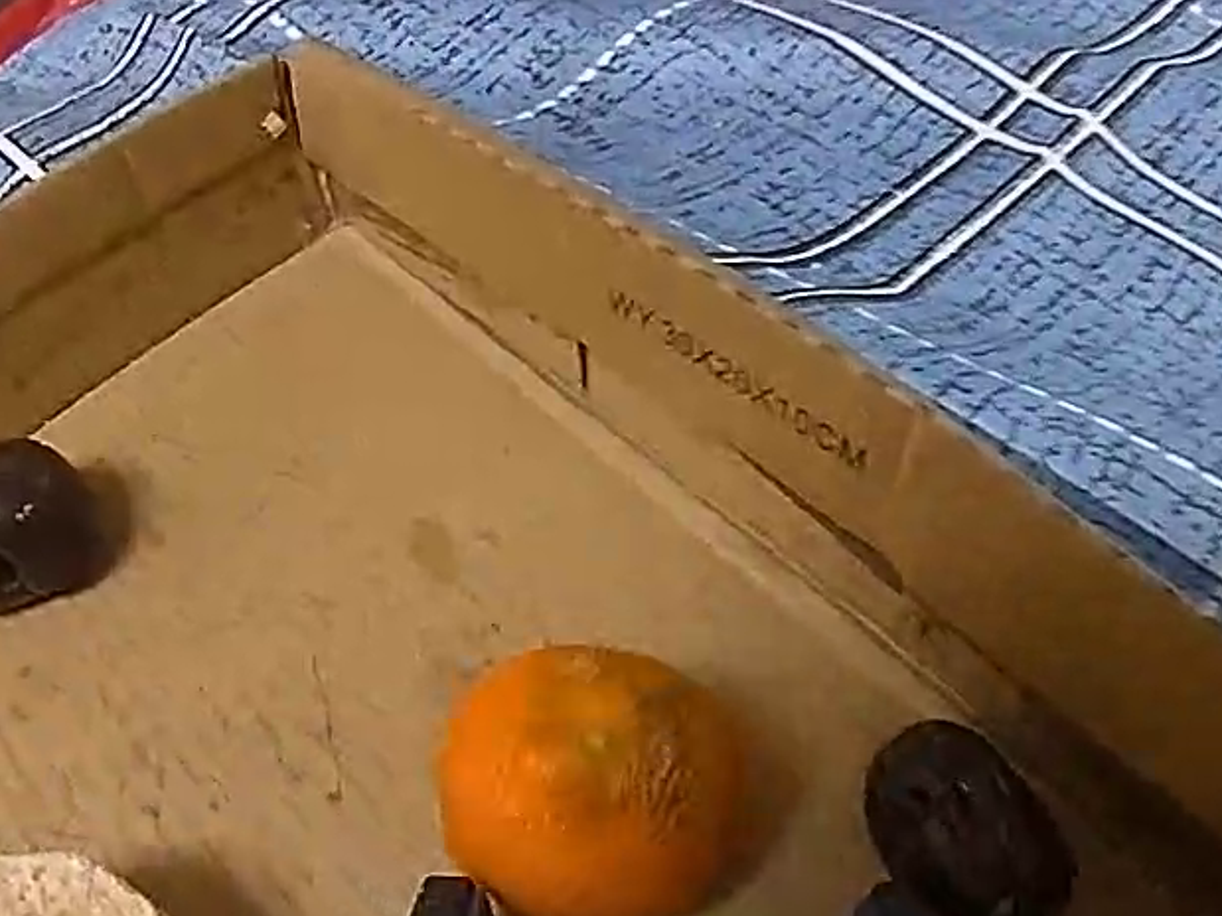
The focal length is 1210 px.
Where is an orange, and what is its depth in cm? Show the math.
Location: (587, 770)
Edge pixels: (436, 771), (735, 813)
Apparent size = √((735 - 436)² + (813 - 771)²) = 302 px
Actual size ≈ 3.2 cm
Distance from the camera = focal length × actual size / apparent size = 1210 × 3.2 / 302 = 12.8 cm
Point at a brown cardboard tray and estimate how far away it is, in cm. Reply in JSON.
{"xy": [411, 415], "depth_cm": 17.9}
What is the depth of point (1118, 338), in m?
0.184
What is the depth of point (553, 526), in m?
0.166
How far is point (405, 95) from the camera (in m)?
0.166
